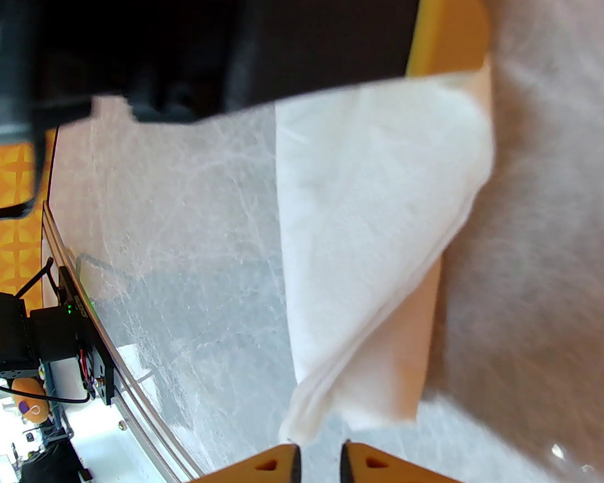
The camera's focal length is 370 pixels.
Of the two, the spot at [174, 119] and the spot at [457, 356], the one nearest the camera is the spot at [174, 119].
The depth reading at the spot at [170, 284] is 212 mm.
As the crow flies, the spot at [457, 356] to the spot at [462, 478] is 47 mm.
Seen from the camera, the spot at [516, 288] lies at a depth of 91 mm.
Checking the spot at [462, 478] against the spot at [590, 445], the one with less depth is the spot at [590, 445].
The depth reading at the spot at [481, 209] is 98 mm.
